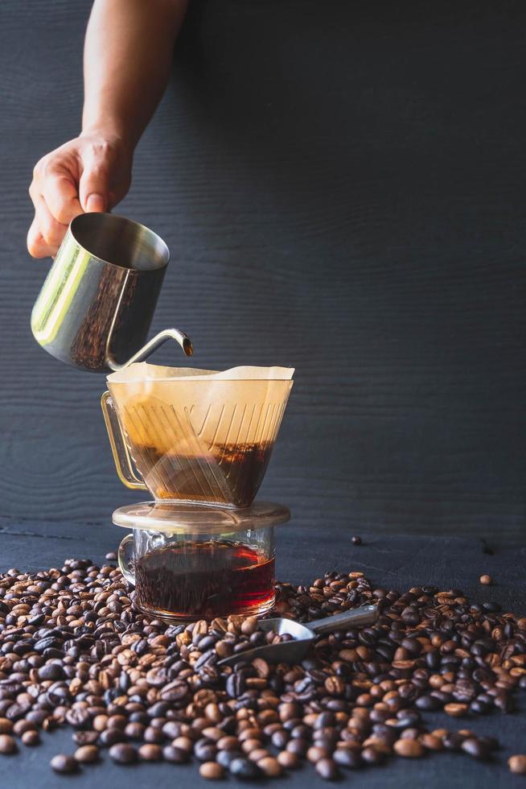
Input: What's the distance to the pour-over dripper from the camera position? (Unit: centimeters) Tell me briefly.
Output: Roughly 74.9 centimeters from the viewpoint.
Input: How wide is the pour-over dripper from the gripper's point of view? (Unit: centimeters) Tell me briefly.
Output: Around 10.8 centimeters across.
